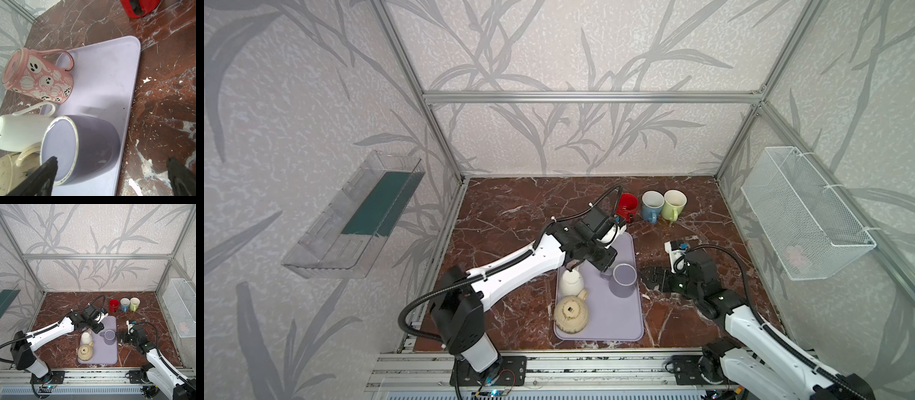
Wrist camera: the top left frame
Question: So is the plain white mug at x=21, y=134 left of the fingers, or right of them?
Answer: left

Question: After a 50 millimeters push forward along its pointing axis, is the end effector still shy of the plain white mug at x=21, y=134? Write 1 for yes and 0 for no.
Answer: 1

